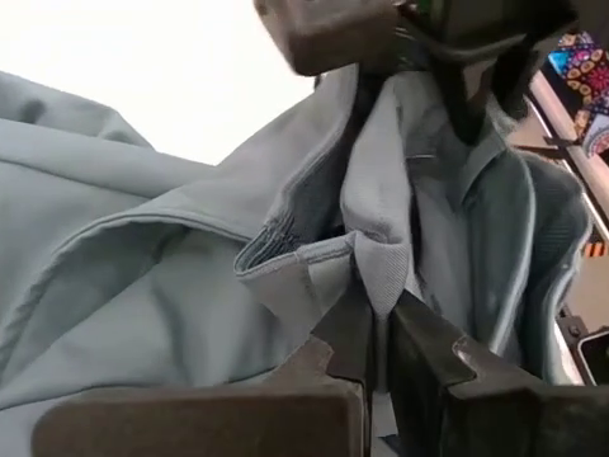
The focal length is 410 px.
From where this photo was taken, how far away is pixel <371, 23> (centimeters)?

About 11.5 centimeters.

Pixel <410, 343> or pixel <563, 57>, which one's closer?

Pixel <410, 343>.

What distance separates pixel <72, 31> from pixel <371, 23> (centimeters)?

About 26.5 centimeters.

